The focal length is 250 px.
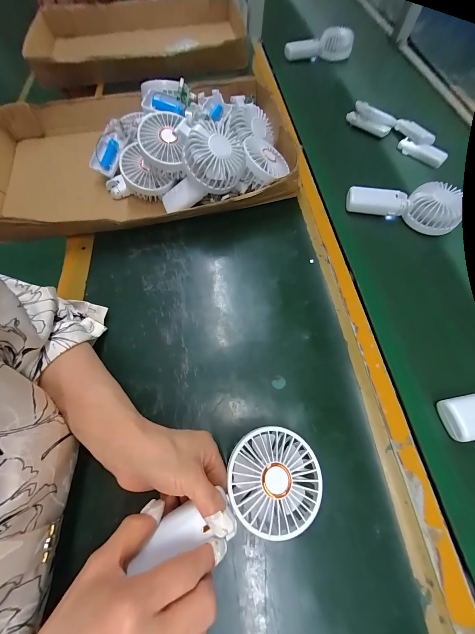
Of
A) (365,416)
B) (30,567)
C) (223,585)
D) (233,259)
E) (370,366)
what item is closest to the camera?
(30,567)

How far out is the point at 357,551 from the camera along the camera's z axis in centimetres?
24.0

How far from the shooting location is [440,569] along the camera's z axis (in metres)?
0.231

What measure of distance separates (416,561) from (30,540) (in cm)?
33.1

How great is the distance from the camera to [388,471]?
0.861ft

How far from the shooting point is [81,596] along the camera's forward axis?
0.513 feet

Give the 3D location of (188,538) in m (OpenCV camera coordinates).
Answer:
(-0.040, 0.181, 0.202)

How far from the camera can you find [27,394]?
7.53 inches

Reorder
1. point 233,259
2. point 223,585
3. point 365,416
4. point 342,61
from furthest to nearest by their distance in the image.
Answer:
point 342,61 → point 233,259 → point 365,416 → point 223,585

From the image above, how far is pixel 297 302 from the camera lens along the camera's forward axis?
349 millimetres

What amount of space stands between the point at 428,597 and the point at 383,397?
6.80 inches

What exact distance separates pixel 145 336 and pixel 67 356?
0.308 ft

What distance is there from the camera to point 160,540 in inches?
7.85

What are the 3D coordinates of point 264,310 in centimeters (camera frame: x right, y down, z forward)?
(3.7, -0.8, 34.0)

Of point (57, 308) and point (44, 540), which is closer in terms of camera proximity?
point (44, 540)

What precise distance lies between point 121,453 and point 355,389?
0.839ft

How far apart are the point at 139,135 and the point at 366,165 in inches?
21.78

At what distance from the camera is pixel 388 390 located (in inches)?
11.77

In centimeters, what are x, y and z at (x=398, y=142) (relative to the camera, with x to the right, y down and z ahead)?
(35.3, -38.4, 54.2)

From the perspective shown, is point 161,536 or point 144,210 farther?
point 144,210

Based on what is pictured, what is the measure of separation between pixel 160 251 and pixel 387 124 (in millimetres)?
594

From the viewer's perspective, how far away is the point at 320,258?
38.2 centimetres

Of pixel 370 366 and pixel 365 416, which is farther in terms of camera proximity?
pixel 370 366
